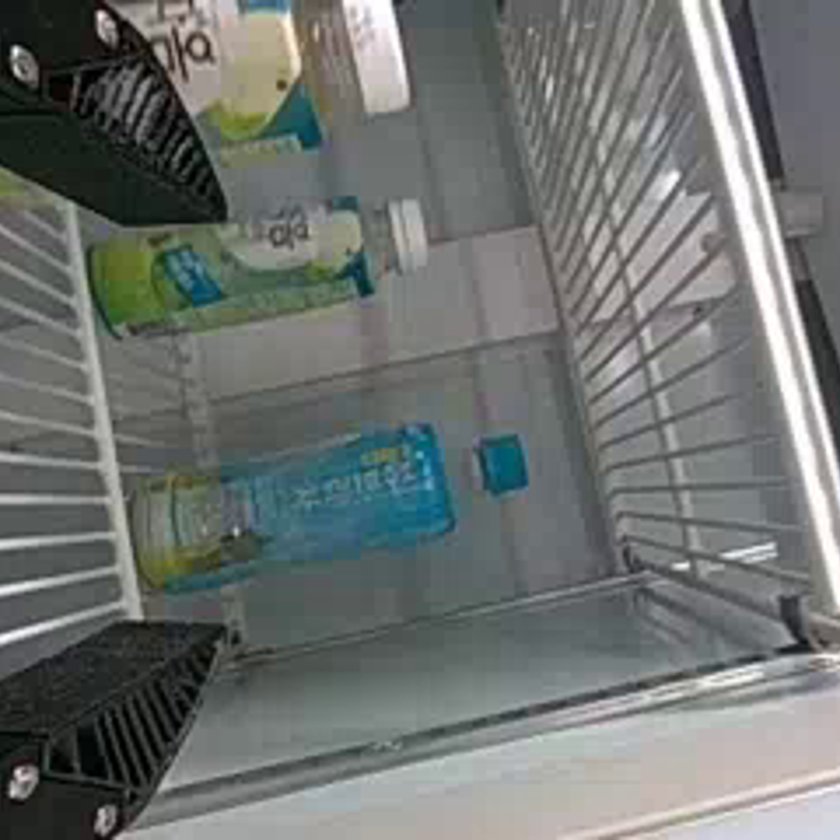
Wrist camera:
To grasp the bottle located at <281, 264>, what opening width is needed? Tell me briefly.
Width-wise, the bottle located at <281, 264> comes in at 5 cm.
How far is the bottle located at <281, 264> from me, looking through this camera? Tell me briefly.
From the lens, the bottle located at <281, 264> is about 40 cm away.
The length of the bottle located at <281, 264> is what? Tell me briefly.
Taking its longest dimension, the bottle located at <281, 264> measures about 18 cm.
